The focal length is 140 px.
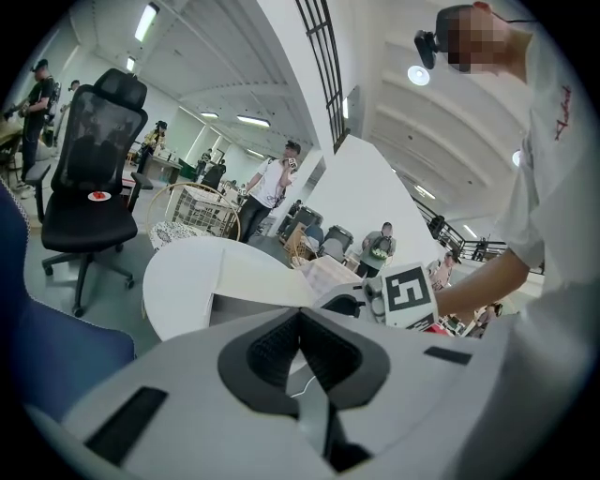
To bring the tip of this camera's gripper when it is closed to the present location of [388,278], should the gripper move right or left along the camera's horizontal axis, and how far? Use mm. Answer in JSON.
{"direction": "right", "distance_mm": 118}

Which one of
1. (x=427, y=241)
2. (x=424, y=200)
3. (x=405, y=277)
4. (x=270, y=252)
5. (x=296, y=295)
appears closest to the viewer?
(x=405, y=277)

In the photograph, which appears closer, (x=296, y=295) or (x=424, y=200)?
(x=296, y=295)

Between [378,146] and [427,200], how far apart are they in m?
4.175

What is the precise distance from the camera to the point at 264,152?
17.984 ft

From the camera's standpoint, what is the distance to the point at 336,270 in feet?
3.661

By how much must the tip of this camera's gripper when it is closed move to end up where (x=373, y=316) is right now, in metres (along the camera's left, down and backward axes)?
(-0.097, 0.057, -0.063)

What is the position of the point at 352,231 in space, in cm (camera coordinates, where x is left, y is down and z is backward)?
(-138.8, -19.4, -360.5)

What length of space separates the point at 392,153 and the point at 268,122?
251.57 inches

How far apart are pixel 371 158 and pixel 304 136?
6.404 feet

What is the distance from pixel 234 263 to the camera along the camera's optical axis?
0.307m

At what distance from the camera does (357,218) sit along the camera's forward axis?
356.3cm

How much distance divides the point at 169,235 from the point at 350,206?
3.738 m

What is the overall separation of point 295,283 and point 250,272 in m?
0.131

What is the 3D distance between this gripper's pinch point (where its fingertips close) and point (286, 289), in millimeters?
245

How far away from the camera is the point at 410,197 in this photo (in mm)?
3158

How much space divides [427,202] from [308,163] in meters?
7.895

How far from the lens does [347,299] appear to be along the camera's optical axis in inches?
8.82

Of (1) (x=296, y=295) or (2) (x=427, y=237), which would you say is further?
(2) (x=427, y=237)

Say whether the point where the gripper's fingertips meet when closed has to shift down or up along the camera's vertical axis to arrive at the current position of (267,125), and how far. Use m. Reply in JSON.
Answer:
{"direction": "up", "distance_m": 2.709}

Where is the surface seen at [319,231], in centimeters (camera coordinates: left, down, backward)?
(-39.5, -14.7, -279.2)

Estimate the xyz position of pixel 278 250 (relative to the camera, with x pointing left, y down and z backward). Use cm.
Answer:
(41.9, 25.3, -287.6)

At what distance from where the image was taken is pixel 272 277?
35.3 cm

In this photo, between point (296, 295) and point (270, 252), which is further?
point (270, 252)

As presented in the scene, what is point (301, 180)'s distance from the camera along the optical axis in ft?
10.283

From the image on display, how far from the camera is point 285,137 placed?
12.343 ft

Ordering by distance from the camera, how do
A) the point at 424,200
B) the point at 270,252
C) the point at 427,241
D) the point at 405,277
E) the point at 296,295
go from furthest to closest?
the point at 424,200 → the point at 427,241 → the point at 270,252 → the point at 296,295 → the point at 405,277
